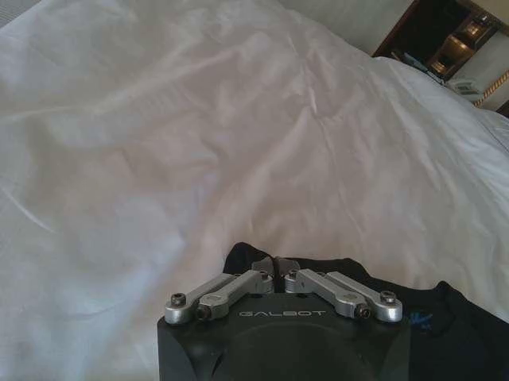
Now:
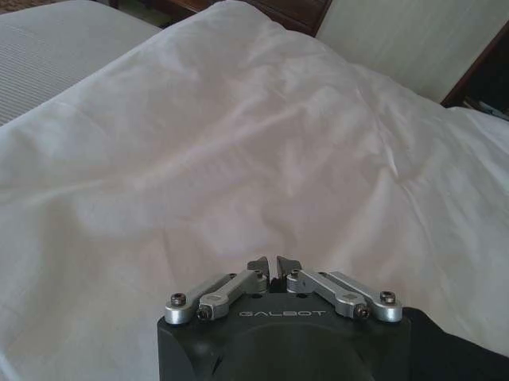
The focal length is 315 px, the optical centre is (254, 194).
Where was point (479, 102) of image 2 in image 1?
[404, 54]
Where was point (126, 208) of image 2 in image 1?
[89, 128]
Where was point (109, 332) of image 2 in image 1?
[94, 205]
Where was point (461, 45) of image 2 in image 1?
out of view
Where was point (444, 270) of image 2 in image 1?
[343, 182]
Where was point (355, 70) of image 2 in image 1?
[290, 16]
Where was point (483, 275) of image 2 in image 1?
[372, 186]
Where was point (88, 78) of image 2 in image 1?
[27, 13]
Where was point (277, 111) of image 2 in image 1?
[213, 54]
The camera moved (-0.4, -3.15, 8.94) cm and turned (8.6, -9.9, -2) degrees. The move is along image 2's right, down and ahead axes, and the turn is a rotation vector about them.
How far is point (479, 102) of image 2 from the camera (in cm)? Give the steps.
Same point in image 1: (404, 54)
Lens distortion: small
Corrected for the turn = (404, 54) rotated by (-8.6, 9.9, 2) degrees = (471, 103)
Parallax in x = 471 - 479 = -8 px, too small to triangulate
Depth by eye ≈ 200.8 cm
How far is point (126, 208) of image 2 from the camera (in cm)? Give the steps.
Same point in image 1: (89, 128)
Lens distortion: small
Corrected for the turn = (89, 128) rotated by (-8.6, 9.9, 2) degrees = (157, 175)
Parallax in y = 175 - 208 = -33 px
Pixels from centre = 175 - 194 = -19 px
Depth = (focal length · move down - pixels from centre · move ahead) / parallax = (315 · (-3.15) - (-19) · 8.94) / (-33) = (-992.25 - (-169.86)) / (-33) = -822.39 / (-33) = 24.9 cm
